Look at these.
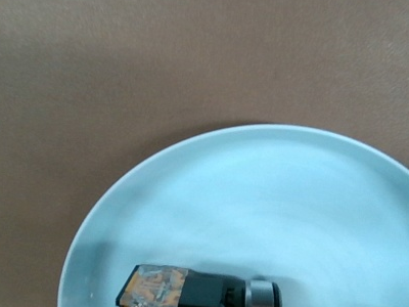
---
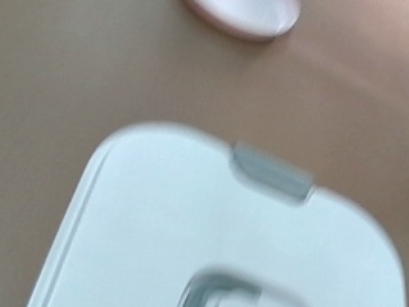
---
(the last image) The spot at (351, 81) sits 0.852 meters from the camera.
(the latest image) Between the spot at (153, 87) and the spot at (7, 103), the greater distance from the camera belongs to the spot at (153, 87).
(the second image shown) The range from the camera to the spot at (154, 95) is 0.658 meters.
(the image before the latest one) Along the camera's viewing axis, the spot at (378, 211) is 0.171 meters out.
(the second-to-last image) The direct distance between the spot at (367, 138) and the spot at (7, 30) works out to 0.158 meters.
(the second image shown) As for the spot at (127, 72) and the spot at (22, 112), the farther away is the spot at (127, 72).
